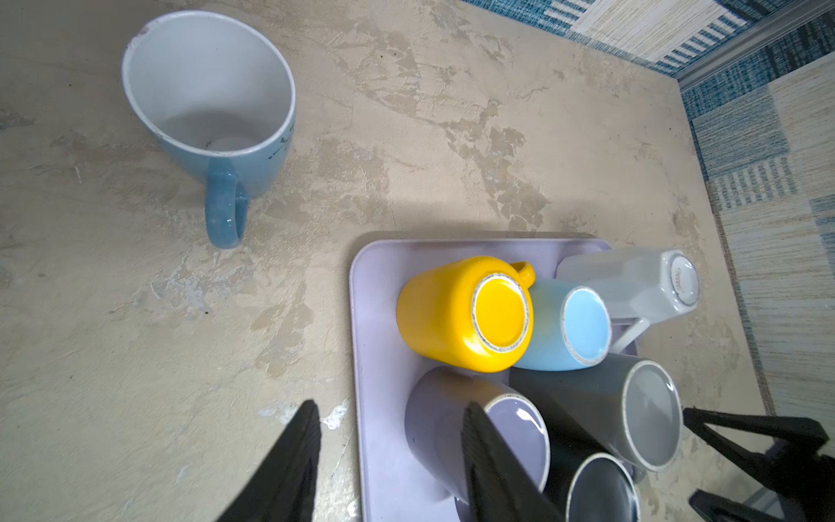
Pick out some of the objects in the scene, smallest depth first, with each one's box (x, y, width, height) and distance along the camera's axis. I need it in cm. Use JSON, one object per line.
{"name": "yellow mug", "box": [397, 256, 139, 116], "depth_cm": 19.7}
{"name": "light blue mug", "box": [122, 11, 174, 237], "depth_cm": 21.2}
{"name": "gray mug", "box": [510, 353, 172, 119], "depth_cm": 22.1}
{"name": "blue mug", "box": [514, 279, 98, 92], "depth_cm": 22.5}
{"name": "gray mug", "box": [404, 366, 146, 136], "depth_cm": 23.7}
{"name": "lavender tray", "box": [349, 239, 262, 283], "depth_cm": 25.2}
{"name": "white mug", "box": [555, 247, 144, 106], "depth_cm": 28.5}

